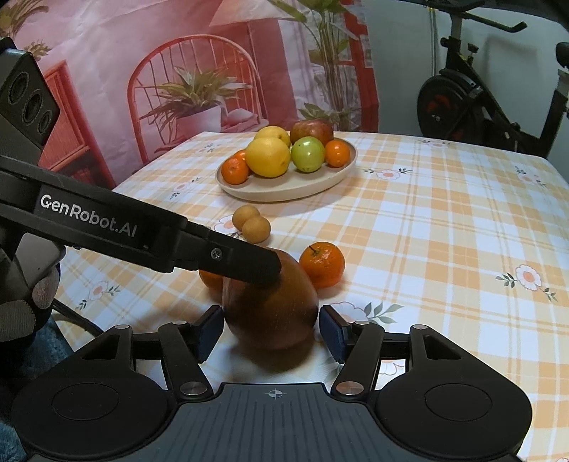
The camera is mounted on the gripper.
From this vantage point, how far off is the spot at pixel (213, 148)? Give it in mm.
approximately 550 millimeters

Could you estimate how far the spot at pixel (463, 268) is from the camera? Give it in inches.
approximately 7.1 inches

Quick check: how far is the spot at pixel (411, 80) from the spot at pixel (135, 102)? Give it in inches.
approximately 56.8 inches

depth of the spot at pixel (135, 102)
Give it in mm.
approximately 609 millimeters

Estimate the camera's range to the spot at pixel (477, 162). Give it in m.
approximately 0.307 meters

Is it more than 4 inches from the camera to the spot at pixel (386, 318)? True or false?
true

